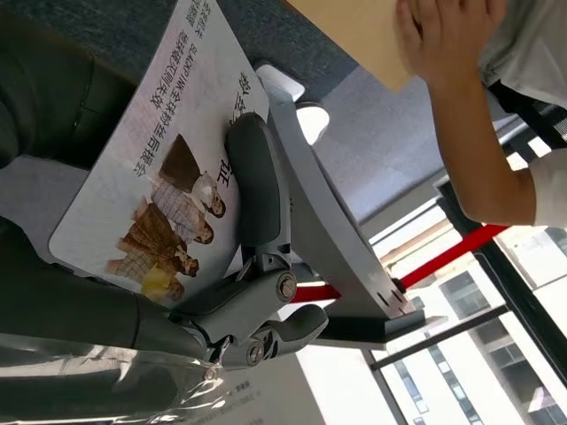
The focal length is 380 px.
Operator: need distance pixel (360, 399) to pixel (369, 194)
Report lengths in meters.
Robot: Best guess: 1.71m.
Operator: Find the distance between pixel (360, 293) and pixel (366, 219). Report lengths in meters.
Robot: 2.66m
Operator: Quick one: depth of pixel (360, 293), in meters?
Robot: Around 1.08m.
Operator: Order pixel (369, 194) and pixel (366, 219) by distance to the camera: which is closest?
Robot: Should be pixel (369, 194).
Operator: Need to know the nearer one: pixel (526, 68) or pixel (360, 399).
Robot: Going with pixel (526, 68).
